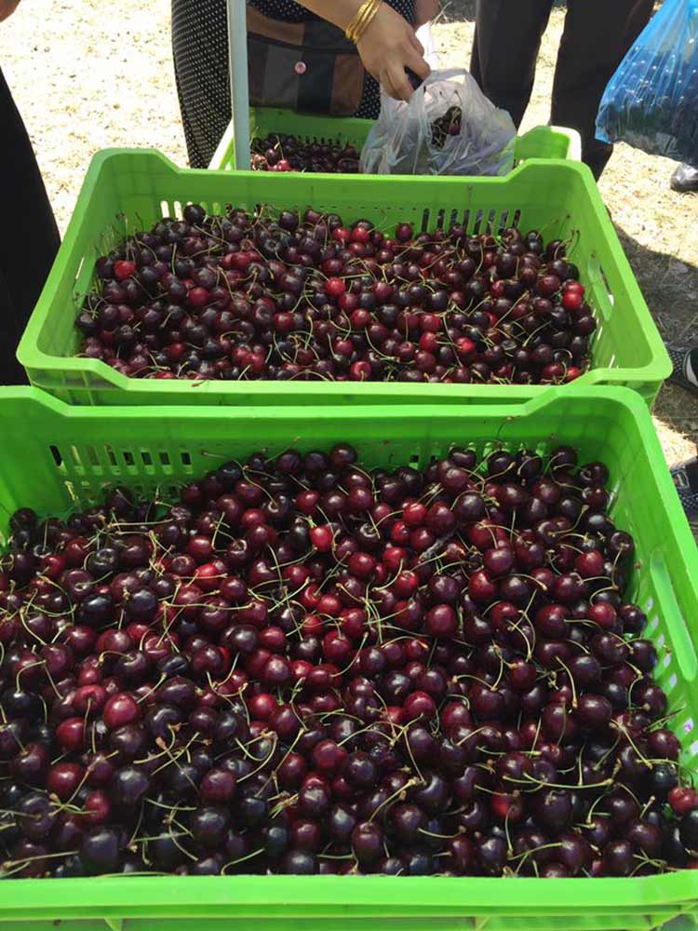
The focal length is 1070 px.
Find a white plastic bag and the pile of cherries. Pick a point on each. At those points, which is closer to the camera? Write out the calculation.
White plastic bag: pixel (430, 146), depth ~ 129.5 cm
Pile of cherries: pixel (337, 304), depth ~ 112.8 cm
Compare the depths: 112.8 < 129.5
Answer: pile of cherries
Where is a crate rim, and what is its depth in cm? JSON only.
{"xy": [310, 390], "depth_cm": 94.7}
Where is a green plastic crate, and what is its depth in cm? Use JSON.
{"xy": [348, 195], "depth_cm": 119.3}
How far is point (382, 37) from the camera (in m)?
1.149
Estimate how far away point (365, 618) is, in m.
0.892
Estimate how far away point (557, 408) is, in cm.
95.5
